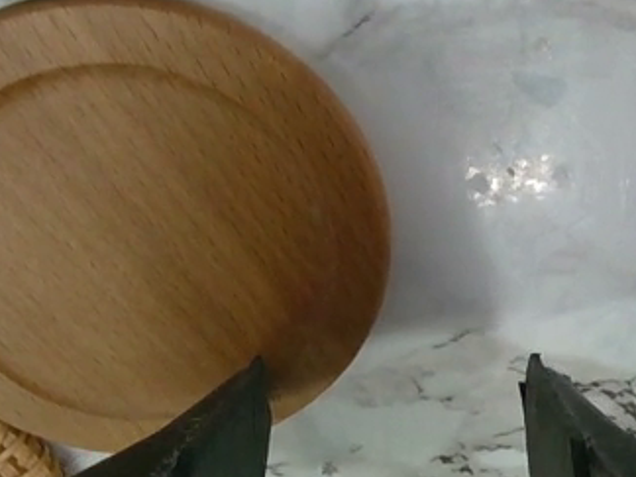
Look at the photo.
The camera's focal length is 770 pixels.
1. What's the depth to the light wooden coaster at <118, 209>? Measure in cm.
14.1
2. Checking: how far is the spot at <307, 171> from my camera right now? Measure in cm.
13.8
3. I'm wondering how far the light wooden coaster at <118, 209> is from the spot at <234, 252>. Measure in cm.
2.1
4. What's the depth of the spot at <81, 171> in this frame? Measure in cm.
13.8
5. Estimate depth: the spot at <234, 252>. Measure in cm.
14.5
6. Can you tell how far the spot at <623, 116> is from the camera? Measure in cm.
14.2
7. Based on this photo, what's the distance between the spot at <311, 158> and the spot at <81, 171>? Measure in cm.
3.9
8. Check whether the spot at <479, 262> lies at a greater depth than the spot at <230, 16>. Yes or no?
yes
